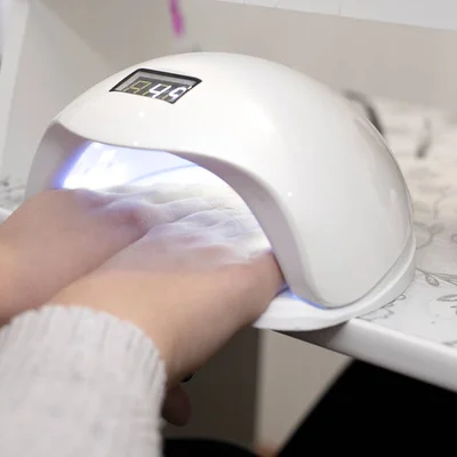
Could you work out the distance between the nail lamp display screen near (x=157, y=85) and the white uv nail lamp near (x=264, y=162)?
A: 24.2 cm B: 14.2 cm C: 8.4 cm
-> C: 8.4 cm
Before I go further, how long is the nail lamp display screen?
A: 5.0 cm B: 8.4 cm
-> A: 5.0 cm
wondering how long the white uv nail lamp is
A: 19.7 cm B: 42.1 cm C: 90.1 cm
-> A: 19.7 cm
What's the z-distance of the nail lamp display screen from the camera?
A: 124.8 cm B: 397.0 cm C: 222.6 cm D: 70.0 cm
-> D: 70.0 cm
